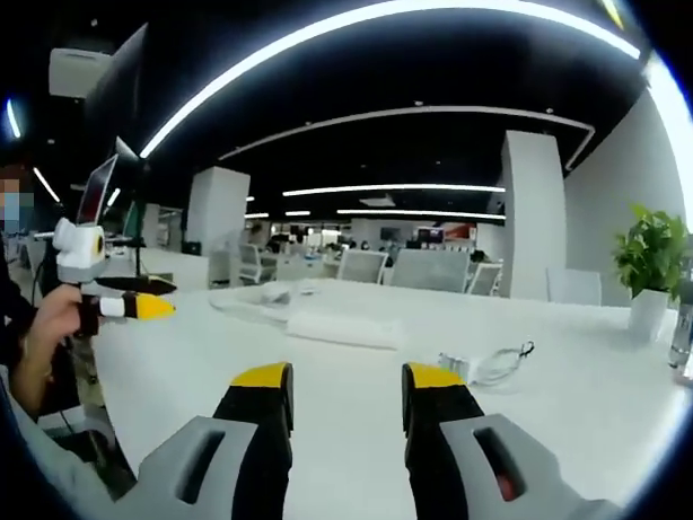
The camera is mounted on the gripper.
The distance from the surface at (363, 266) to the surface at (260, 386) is 2015 mm.
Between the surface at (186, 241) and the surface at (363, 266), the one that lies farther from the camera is the surface at (186, 241).
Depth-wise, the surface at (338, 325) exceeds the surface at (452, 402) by 334 mm.
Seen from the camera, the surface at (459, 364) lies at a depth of 244 mm.
